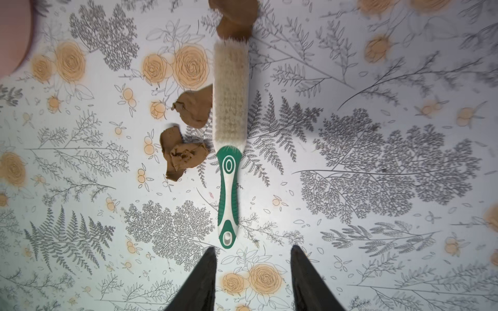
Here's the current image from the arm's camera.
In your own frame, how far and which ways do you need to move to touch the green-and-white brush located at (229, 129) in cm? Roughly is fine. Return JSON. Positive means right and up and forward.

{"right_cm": -2, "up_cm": 4, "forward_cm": 10}

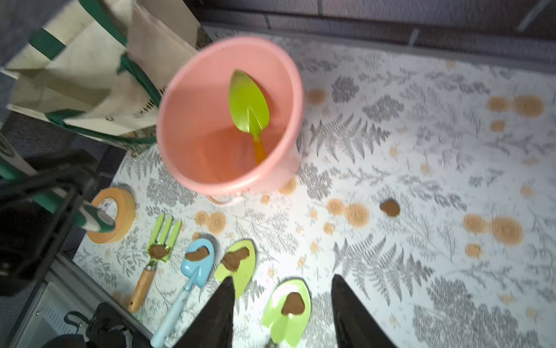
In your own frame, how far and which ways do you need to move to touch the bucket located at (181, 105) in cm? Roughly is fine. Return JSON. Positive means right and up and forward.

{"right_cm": -16, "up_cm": 4, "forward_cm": 26}

